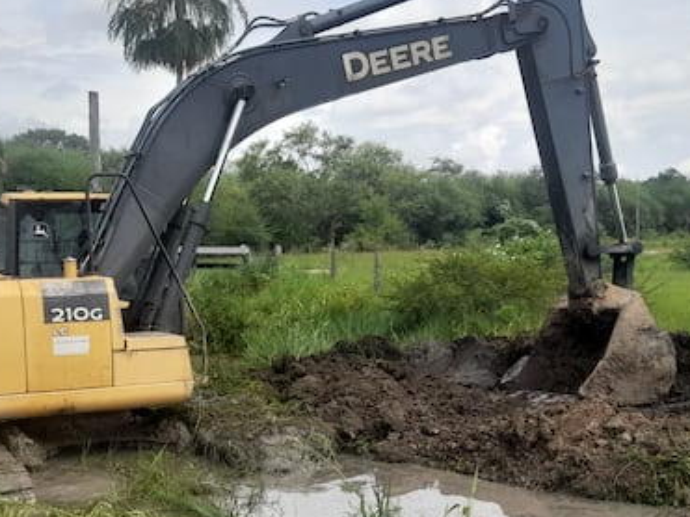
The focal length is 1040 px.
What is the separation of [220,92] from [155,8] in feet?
65.1

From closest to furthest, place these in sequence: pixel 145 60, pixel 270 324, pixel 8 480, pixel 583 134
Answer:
pixel 8 480
pixel 583 134
pixel 270 324
pixel 145 60

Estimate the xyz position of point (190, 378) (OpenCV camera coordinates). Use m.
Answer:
(-1.06, 0.83, 7.05)

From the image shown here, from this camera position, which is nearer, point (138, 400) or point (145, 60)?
point (138, 400)

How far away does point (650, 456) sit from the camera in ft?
21.4

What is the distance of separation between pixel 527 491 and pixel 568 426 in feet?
2.29

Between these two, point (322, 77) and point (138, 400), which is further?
point (322, 77)

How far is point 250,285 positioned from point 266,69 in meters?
7.23

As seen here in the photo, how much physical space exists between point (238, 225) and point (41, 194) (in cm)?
2704

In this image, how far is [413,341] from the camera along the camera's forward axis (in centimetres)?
1186

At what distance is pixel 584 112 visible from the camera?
8980 mm

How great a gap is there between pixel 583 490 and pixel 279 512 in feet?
6.10

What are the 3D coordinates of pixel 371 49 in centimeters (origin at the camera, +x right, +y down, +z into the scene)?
(18, -162, 828)

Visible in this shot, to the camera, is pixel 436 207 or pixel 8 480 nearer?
pixel 8 480

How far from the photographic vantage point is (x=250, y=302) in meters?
13.2

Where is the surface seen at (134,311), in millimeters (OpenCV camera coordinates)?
(-1554, 389, 7550)

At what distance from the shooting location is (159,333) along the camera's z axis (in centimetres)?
721

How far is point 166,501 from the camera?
5843 millimetres

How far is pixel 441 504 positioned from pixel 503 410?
216 cm

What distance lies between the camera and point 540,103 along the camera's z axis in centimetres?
887

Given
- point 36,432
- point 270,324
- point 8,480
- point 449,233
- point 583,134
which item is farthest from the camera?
point 449,233

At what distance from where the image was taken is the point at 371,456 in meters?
7.43

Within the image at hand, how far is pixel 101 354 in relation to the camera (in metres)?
6.59
